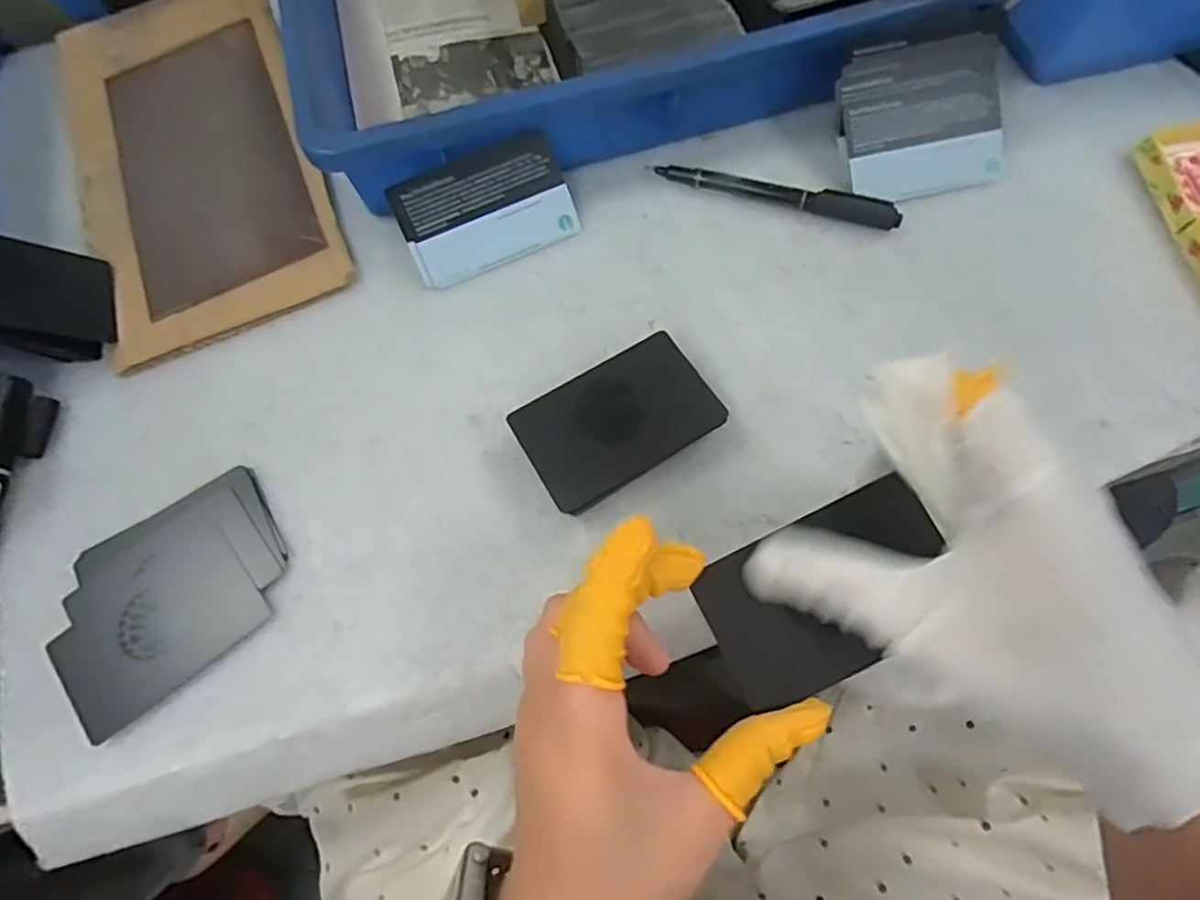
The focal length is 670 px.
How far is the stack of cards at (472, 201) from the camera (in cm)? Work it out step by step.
Edges: (405, 240), (563, 175)
True size across the view ≈ 8.9 cm
Size in pixels = √((563 − 405)² + (240 − 175)²) = 171 px
Distance = focal length × true size / size in pixels = 670 × 8.9 / 171 = 34.9 cm
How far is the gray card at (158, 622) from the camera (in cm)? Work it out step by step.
Edges: (64, 689), (243, 564)
True size across the view ≈ 9.6 cm
Size in pixels = √((243 − 64)² + (689 − 564)²) = 218 px
Distance = focal length × true size / size in pixels = 670 × 9.6 / 218 = 29.5 cm
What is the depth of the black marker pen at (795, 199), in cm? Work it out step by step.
Edges: (654, 166), (902, 218)
True size across the view ≈ 13.6 cm
Size in pixels = √((902 − 654)² + (218 − 166)²) = 253 px
Distance = focal length × true size / size in pixels = 670 × 13.6 / 253 = 36.0 cm
